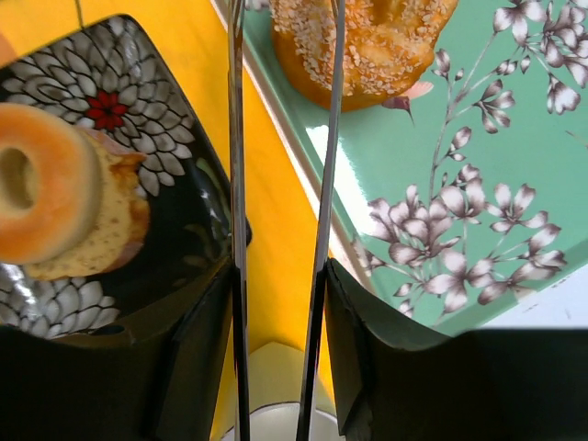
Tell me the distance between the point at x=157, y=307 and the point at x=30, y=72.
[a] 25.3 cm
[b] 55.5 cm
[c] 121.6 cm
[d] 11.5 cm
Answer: a
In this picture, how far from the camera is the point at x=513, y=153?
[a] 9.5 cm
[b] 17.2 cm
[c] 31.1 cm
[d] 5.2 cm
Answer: c
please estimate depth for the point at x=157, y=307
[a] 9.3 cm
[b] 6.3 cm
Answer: a
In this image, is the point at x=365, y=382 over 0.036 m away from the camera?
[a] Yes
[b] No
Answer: a
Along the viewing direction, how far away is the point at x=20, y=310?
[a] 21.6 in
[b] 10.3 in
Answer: b
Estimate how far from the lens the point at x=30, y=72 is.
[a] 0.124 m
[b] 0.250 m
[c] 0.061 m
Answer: b
